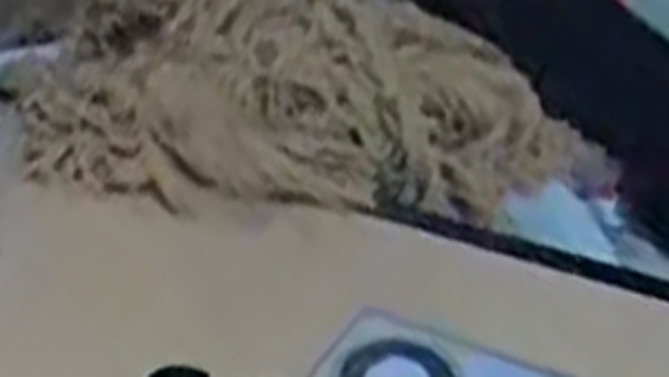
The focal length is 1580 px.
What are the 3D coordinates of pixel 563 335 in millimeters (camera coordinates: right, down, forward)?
(111, 72, 762)

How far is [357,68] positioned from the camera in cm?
81.0

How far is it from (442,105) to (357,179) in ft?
0.21

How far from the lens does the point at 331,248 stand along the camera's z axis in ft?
2.58

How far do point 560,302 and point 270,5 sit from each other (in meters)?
0.21

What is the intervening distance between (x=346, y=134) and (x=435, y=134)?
4.9 centimetres

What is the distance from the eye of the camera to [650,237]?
1.03 m

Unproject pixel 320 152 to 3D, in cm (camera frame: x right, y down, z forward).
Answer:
(-0.7, -1.8, 79.8)

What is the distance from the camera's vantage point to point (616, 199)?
1.02m

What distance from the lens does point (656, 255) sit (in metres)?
1.03

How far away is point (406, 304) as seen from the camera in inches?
30.69

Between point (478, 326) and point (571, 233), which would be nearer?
point (478, 326)

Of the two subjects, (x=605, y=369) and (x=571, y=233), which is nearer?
(x=605, y=369)

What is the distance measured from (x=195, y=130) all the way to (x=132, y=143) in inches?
1.26

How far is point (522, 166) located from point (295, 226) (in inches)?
5.45

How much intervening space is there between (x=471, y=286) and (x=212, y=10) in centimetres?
20.3

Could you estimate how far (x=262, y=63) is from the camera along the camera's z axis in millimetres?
804

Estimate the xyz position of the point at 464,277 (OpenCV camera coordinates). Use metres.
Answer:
(0.064, 0.044, 0.771)

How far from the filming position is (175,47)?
33.44 inches

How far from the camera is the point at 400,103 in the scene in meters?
0.81
